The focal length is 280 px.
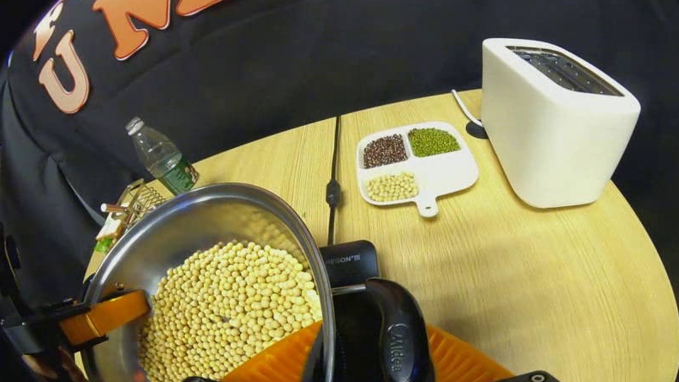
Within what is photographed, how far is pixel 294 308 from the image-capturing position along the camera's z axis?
0.159 meters

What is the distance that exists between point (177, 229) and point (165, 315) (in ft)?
0.299

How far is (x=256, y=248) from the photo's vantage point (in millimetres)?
209

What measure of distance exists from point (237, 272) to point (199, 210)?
0.067m

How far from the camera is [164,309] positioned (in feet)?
0.606

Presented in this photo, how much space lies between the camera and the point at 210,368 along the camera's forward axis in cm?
14.0

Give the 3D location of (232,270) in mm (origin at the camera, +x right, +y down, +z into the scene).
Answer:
(-88, 72, 199)

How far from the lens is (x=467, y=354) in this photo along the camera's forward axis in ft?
0.277

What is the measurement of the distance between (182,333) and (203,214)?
4.63 inches

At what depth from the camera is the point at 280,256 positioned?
0.199 m

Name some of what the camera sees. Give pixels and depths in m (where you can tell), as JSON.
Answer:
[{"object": "white toaster", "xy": [555, 120]}, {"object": "cable", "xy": [333, 193]}, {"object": "pot", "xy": [191, 221], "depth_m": 0.213}]

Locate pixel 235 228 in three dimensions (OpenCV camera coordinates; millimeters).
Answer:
(-87, 34, 211)

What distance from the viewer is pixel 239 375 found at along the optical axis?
0.250 ft

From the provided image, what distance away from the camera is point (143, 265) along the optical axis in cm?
20.3
